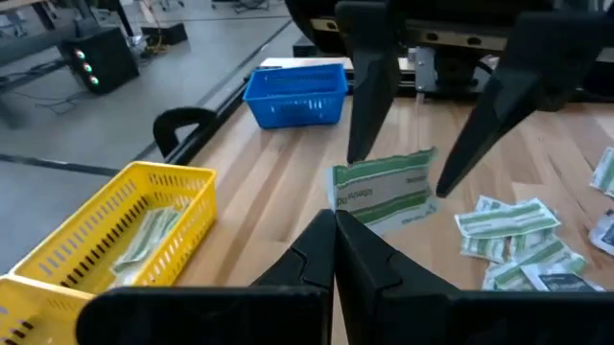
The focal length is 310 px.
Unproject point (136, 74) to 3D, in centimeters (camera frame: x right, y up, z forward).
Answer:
(-179.9, 105.2, 322.2)

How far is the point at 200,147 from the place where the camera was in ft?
1.528

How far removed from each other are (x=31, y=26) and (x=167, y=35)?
1.271 m

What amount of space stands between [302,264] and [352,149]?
0.090 m

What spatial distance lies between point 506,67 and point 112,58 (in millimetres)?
3618

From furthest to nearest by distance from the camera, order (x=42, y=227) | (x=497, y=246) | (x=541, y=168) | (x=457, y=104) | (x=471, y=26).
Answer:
(x=42, y=227) > (x=457, y=104) > (x=541, y=168) > (x=497, y=246) > (x=471, y=26)

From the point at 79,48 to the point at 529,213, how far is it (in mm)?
3461

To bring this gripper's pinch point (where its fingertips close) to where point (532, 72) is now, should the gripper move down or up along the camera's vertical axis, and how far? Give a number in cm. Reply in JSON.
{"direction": "up", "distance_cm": 5.9}

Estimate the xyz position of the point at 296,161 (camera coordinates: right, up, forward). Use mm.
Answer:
(-16, 18, 420)

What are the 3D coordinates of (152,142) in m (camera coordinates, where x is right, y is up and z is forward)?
(-1.080, 0.224, 2.131)

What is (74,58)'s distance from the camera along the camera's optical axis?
2.783 meters

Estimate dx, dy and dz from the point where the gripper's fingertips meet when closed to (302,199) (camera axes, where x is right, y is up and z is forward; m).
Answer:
(-0.017, -0.010, 0.252)

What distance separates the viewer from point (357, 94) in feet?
0.495

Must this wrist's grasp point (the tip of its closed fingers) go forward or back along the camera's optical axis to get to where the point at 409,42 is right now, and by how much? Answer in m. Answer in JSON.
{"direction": "forward", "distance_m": 0.054}

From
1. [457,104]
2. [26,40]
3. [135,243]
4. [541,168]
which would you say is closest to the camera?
[135,243]

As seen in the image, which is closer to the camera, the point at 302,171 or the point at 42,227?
the point at 302,171

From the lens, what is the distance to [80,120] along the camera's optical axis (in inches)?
99.57

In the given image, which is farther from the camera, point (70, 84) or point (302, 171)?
point (70, 84)

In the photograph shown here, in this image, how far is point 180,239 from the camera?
284 mm

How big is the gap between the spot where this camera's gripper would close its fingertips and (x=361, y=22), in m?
0.101

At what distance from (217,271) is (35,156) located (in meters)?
2.601

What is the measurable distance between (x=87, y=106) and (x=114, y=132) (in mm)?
716

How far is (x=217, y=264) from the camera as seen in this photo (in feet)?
0.993

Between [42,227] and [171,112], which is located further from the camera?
[42,227]

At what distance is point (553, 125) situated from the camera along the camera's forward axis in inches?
16.70

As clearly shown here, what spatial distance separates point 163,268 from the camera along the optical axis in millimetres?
265

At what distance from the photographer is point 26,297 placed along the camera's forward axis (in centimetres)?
24.3
